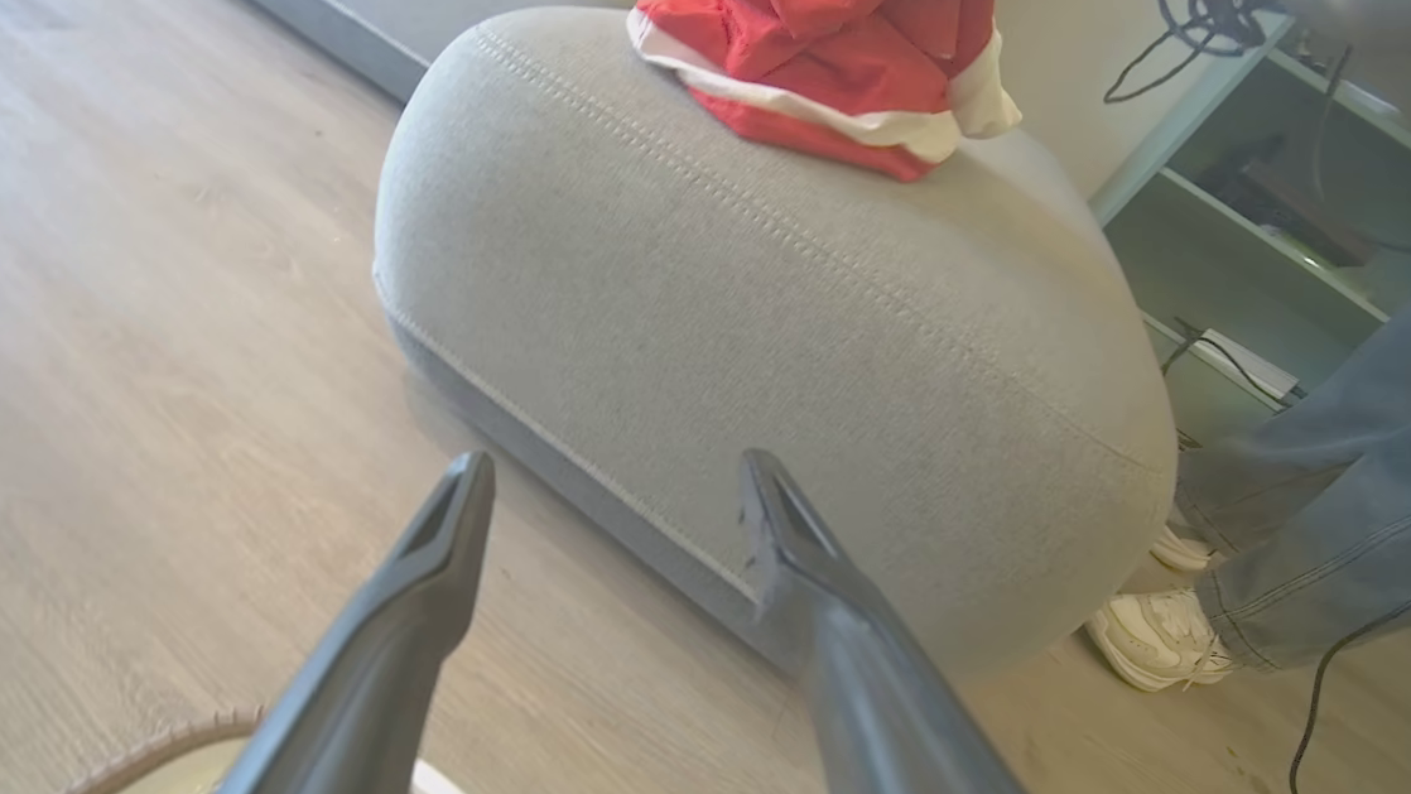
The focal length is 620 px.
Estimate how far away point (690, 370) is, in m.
0.385
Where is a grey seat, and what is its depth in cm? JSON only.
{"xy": [776, 338], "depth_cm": 35.6}
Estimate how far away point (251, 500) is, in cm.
46.7
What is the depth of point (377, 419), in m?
0.563
